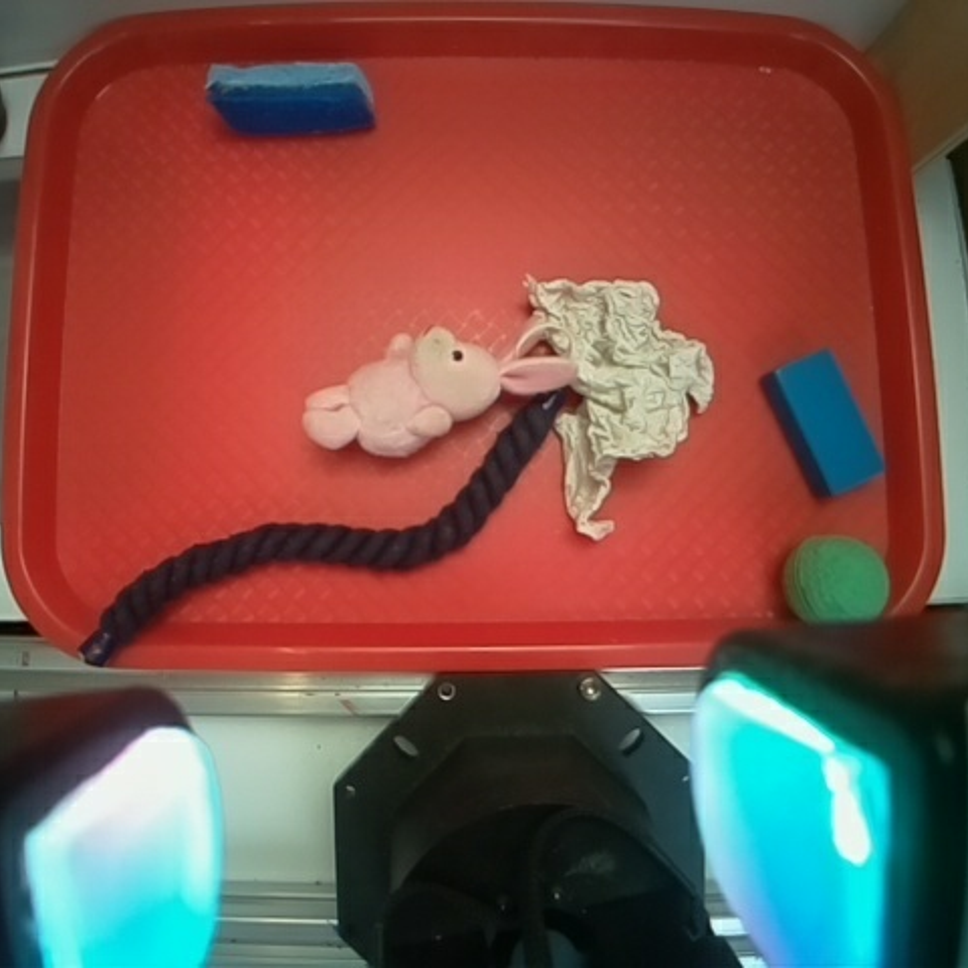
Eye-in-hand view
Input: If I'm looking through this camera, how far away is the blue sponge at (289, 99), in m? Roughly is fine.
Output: Approx. 0.28m.
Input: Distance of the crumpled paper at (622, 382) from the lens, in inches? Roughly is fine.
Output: Approx. 10in.
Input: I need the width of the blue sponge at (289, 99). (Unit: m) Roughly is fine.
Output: Approx. 0.03m.
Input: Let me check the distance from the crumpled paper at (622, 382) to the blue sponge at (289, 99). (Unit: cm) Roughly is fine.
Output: Approx. 19cm.
